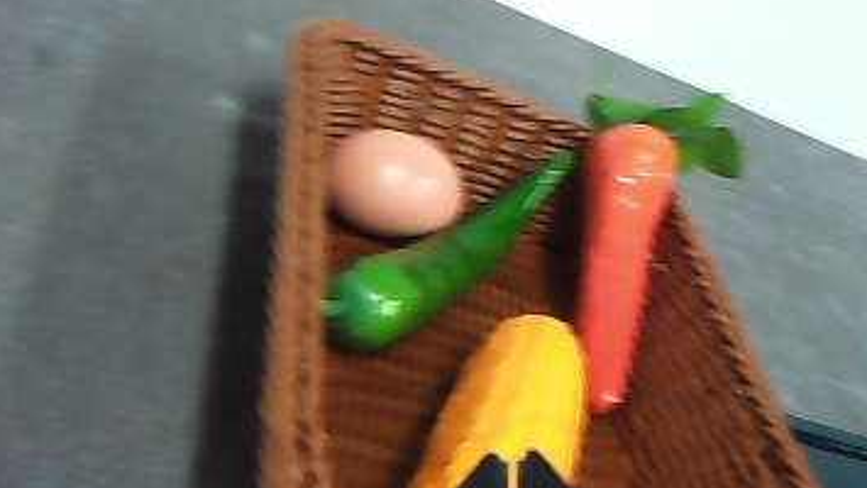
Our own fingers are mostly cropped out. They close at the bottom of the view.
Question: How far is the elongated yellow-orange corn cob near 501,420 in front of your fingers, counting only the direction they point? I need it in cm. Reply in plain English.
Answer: In the gripper's forward direction, the gap from the tips to the elongated yellow-orange corn cob near 501,420 measures 19.0cm.

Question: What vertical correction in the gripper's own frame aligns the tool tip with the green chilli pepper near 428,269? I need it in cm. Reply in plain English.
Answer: For the arm to point straight at the green chilli pepper near 428,269, its up/down shift in the gripper's frame is 9.1cm down.

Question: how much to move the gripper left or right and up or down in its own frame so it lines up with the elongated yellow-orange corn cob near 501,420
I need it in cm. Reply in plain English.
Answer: The sideways and vertical offset from the gripper's axis to the elongated yellow-orange corn cob near 501,420 is 0.5cm left and 10.6cm down.

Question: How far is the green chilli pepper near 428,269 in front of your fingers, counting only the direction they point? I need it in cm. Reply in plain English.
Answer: In the gripper's forward direction, the gap from the tips to the green chilli pepper near 428,269 measures 27.3cm.

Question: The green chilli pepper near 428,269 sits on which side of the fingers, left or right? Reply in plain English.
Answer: Compared with the jaws, the green chilli pepper near 428,269 is off to the left.

